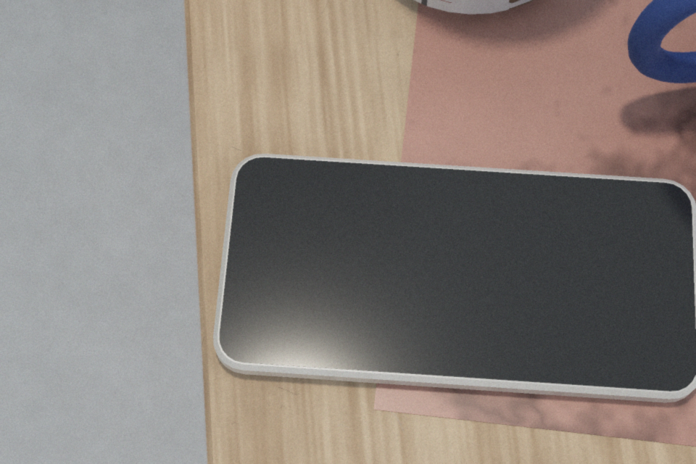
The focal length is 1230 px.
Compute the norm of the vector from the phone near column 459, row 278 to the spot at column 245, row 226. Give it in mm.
about 69 millimeters
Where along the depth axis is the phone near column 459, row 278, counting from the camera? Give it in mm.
about 384 millimeters
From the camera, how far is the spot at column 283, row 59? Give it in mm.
about 420 millimeters
